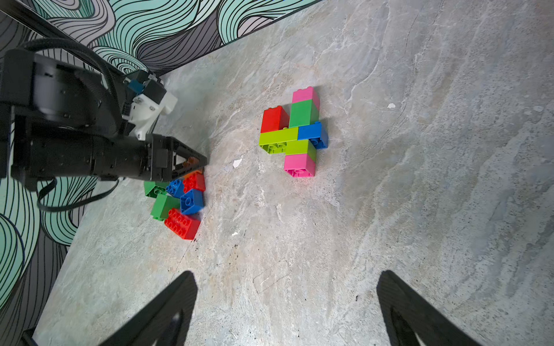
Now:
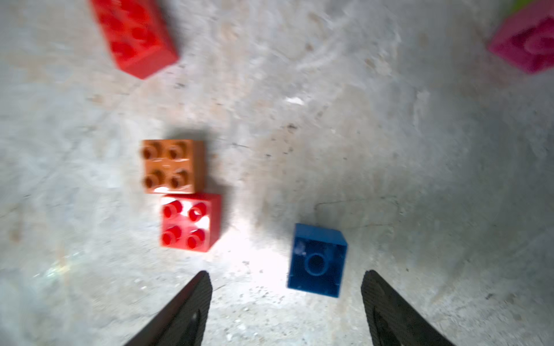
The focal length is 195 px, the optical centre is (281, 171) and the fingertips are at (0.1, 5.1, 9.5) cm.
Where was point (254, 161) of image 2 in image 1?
[225, 269]
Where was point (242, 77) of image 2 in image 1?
[216, 234]
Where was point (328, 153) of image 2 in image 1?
[251, 250]
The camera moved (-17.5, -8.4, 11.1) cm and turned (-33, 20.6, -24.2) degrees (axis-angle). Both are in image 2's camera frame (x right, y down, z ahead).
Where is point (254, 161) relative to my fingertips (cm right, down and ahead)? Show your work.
Same point in image 1: (225, 269)
Lens distortion: small
With the camera's turn undone = (225, 269) rotated by (33, -20.6, 24.2) degrees = (127, 107)
Parallax in x = 127 - 254 = -127 px
Pixels from centre = 127 - 281 = -154 px
Depth = (focal length * move right - pixels from centre * move ahead) / parallax = (195 * (-17.5) - (-154) * 11.1) / (-127) = (-3412.5 - (-1709.4)) / (-127) = -1703.1 / (-127) = 13.4 cm
Right of the camera = (x - centre x) * depth / focal length = (254 - 281) * 13.4 / 195 = -1.9 cm
Down from the camera = (y - centre y) * depth / focal length = (161 - 171) * 13.4 / 195 = -0.7 cm
From the fingertips = (right, down, depth) - fingertips = (-1.9, -0.7, 13.4) - (0.1, 5.1, 9.5) = (-2.0, -5.8, 3.9) cm
Between the fingers? no
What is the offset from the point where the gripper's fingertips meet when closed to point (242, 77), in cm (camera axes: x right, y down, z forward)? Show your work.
Same point in image 1: (216, 234)
Lens distortion: small
With the camera's turn undone = (216, 234) rotated by (33, -20.6, 24.2) degrees = (119, 62)
Parallax in x = 119 - 242 = -123 px
Pixels from centre = 119 - 281 = -162 px
Depth = (focal length * move right - pixels from centre * move ahead) / parallax = (195 * (-17.5) - (-162) * 11.1) / (-123) = (-3412.5 - (-1798.2)) / (-123) = -1614.3 / (-123) = 13.1 cm
Right of the camera: about -2.7 cm
Down from the camera: about -5.9 cm
From the fingertips = (right, down, depth) - fingertips = (-2.7, -5.9, 13.1) - (0.1, 5.1, 9.5) = (-2.8, -11.0, 3.6) cm
Between the fingers? no
